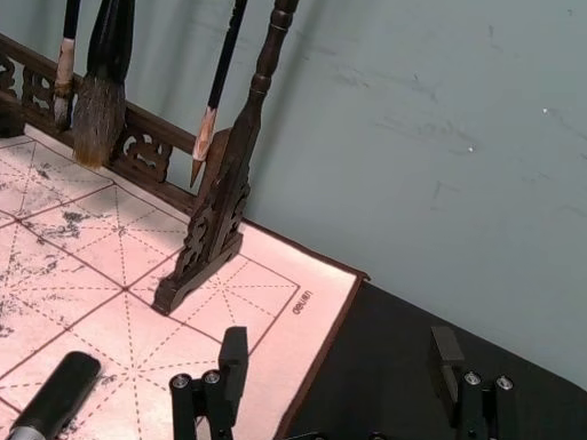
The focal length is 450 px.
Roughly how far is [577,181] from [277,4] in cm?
26.4

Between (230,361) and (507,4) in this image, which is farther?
(507,4)

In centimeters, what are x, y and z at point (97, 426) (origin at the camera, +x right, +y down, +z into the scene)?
(-9.7, 10.3, 23.4)

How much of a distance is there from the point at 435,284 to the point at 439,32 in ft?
0.706

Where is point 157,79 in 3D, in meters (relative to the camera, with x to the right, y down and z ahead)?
(-0.127, -0.132, 0.422)

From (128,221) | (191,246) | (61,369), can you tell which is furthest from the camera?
(128,221)

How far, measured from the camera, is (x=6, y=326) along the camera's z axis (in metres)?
0.264

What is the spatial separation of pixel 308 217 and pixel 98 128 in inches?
7.72

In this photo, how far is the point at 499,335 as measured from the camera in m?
0.403

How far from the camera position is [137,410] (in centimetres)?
24.6

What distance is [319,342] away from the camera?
0.329m

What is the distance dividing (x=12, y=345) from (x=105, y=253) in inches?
3.75

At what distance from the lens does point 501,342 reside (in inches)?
15.93

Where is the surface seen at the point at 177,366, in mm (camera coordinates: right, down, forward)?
(-68, 87, 276)

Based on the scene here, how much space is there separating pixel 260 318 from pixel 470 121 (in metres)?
0.223

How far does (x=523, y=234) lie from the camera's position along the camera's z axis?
14.37 inches

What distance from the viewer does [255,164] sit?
1.384ft

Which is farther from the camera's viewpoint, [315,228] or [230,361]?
[315,228]

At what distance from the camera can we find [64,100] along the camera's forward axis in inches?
12.89

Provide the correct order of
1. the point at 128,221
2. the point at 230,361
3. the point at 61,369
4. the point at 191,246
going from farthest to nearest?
1. the point at 128,221
2. the point at 191,246
3. the point at 61,369
4. the point at 230,361

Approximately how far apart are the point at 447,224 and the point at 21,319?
1.038 ft

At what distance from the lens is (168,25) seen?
39.8cm

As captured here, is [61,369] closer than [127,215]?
Yes
